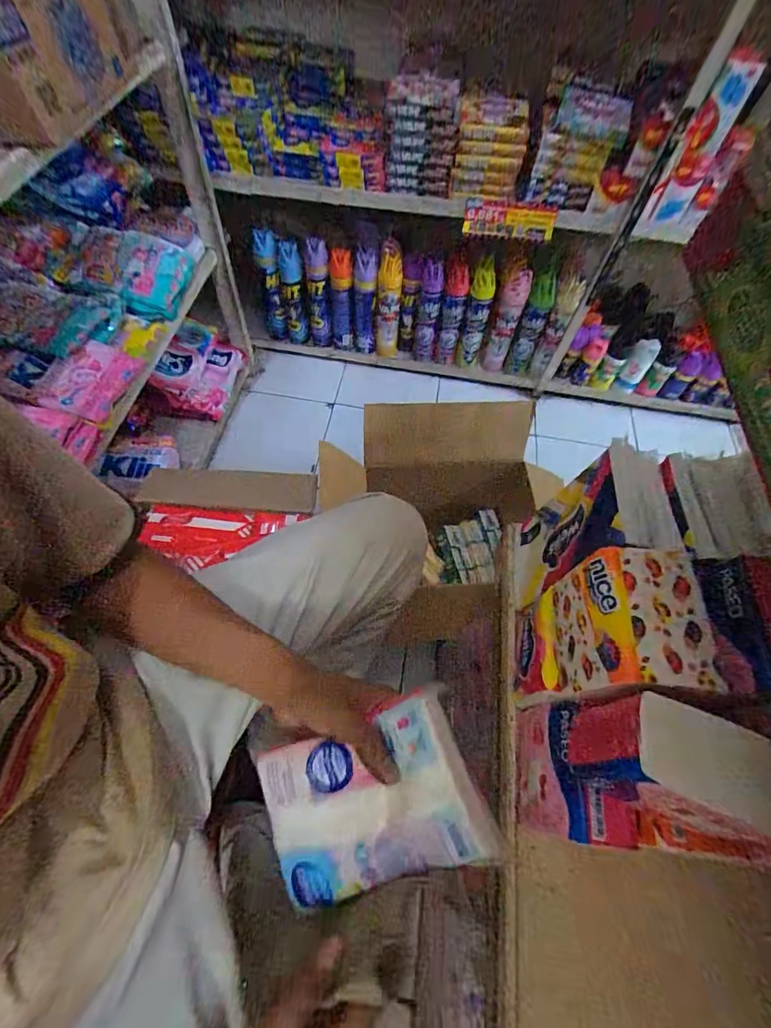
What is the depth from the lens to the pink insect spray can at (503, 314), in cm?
131.6
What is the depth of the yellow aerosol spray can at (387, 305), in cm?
133.4
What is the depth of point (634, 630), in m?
0.32
